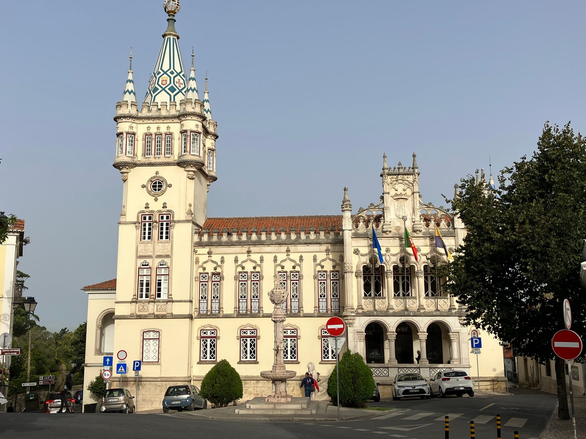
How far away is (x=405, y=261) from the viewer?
4583cm

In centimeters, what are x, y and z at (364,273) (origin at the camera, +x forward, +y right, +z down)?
(4647, 508, 383)

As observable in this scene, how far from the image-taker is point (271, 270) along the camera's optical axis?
46756 millimetres

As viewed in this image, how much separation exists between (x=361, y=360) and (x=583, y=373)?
732 inches

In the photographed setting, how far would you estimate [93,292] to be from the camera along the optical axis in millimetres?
52961

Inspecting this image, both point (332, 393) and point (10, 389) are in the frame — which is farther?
point (10, 389)

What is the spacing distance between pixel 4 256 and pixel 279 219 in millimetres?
19679

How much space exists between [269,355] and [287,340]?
160cm

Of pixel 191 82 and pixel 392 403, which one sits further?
pixel 191 82

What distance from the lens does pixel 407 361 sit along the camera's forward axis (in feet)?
158

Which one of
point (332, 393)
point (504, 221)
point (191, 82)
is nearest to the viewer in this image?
point (504, 221)

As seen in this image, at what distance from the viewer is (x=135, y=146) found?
46.9 metres

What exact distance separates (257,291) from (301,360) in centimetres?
568

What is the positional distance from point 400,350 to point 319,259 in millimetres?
9280

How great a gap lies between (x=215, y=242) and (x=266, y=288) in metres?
4.95

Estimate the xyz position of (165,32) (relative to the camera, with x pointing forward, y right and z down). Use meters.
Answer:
(50.50, -9.91, -14.56)

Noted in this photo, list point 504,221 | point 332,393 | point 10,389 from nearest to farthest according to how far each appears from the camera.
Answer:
point 504,221 < point 332,393 < point 10,389

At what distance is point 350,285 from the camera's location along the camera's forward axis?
44560 mm

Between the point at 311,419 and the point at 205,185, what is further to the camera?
the point at 205,185

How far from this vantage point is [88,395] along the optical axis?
4837cm

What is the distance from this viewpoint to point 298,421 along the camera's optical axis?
24.3m

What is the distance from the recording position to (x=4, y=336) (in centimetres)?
3366

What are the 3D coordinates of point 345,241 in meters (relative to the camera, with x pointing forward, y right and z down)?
(45.31, 3.62, 1.49)
